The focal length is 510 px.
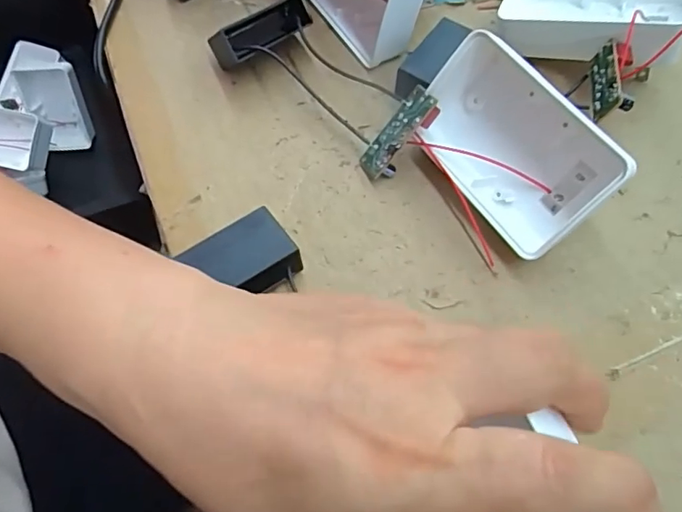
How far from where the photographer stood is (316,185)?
24.7 cm

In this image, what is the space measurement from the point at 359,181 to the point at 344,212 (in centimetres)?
1.9

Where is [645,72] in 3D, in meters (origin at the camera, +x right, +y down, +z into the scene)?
(0.166, -0.100, 0.277)

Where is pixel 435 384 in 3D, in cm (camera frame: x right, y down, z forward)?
(2.5, 3.4, 13.6)

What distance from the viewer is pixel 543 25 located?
0.26 metres

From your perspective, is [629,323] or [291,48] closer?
[629,323]

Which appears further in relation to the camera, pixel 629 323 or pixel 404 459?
pixel 629 323

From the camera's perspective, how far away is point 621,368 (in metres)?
0.21

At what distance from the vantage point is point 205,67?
275 millimetres

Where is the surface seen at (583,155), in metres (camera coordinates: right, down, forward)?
(0.105, -0.044, 0.221)

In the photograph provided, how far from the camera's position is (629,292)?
22.5 centimetres

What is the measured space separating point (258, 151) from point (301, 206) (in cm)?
3.8

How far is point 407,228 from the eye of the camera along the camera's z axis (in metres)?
0.24

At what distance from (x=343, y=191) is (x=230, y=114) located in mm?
75

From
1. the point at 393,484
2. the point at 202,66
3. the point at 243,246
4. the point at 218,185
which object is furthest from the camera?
the point at 202,66

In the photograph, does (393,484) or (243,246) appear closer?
(393,484)

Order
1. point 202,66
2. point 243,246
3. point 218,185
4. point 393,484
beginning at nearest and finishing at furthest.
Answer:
point 393,484
point 243,246
point 218,185
point 202,66

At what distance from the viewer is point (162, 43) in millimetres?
286

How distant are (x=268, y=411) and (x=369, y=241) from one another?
0.383 ft

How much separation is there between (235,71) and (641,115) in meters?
0.22

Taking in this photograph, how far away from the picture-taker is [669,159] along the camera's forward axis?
255 millimetres

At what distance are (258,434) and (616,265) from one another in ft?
0.59

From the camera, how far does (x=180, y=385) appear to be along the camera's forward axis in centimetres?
13.4
